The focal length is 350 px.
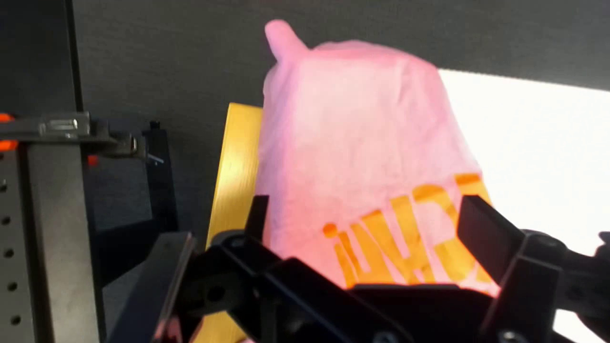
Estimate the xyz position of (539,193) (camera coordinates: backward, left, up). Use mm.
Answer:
(-313, -211, -20)

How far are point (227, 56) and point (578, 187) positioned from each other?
104.9 centimetres

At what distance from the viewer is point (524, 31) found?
127.2 centimetres

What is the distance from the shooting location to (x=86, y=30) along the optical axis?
3.495ft

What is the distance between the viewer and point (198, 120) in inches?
43.87

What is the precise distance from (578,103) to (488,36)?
109.2cm

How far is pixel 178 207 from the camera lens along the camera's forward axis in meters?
1.071

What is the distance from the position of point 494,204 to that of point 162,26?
3.726ft

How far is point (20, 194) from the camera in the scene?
0.270 meters

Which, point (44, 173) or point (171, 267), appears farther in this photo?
point (44, 173)

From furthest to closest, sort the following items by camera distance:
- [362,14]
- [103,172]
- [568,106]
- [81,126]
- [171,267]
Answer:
[362,14] > [103,172] > [568,106] > [81,126] > [171,267]

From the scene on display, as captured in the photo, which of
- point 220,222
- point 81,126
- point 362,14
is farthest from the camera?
point 362,14

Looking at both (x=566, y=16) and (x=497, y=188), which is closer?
(x=497, y=188)

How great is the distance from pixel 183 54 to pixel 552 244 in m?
1.189

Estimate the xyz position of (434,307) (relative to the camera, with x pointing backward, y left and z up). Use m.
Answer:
(-0.088, -0.033, -0.034)

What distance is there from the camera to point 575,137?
324 millimetres

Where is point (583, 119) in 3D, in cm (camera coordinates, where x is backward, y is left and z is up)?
(-32.7, -26.0, 4.8)

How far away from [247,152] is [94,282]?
0.216 meters

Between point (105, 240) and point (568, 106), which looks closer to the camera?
point (568, 106)

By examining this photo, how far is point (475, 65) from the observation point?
4.073ft

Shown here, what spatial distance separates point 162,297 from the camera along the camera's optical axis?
0.279ft

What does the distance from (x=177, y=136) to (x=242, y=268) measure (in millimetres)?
1075

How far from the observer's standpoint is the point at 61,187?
0.288 metres
